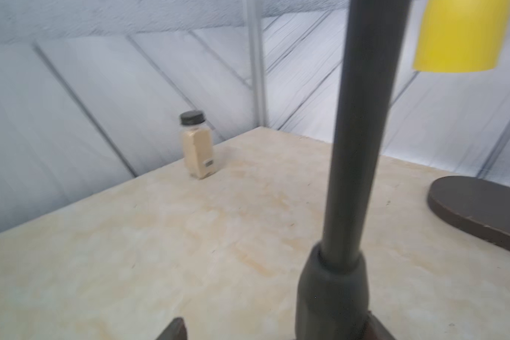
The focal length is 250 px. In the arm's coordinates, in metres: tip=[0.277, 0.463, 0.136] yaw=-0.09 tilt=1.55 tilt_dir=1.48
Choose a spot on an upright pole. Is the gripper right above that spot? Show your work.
Upright pole: at (354, 133)
Going straight down, the gripper lands: below the image
Gap right in the image ~ 0.023 m
Gap up in the image ~ -0.006 m (measured parallel to the ground, though from here the point appears above the landing spot)
Image right, in the arm's axes = (cos(yaw), sin(yaw)) = (cos(-0.09), sin(-0.09)) = (0.996, -0.090)
Image up, in the arm's axes = (-sin(yaw), cos(yaw)) = (0.090, 0.996)
Move = gap right * image right + gap up * image up = 0.023 * (0.996, -0.090) + (-0.006) * (0.090, 0.996) = (0.022, -0.008) m
Goal = tip + move = (0.277, 0.463) + (0.022, -0.008) = (0.299, 0.455) m
Distance to move = sqrt(0.022**2 + (-0.008)**2) = 0.023 m
Lined up (within 0.02 m)? 0.023 >= 0.02, so no
